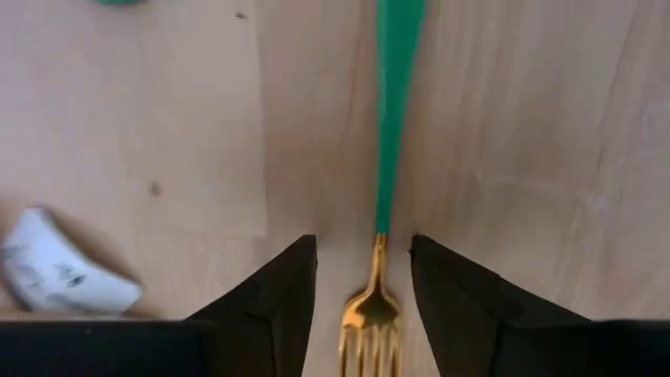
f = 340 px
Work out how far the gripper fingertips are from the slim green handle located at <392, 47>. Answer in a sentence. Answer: From the end effector fingertips to the slim green handle located at <392, 47> it is 61 millimeters.
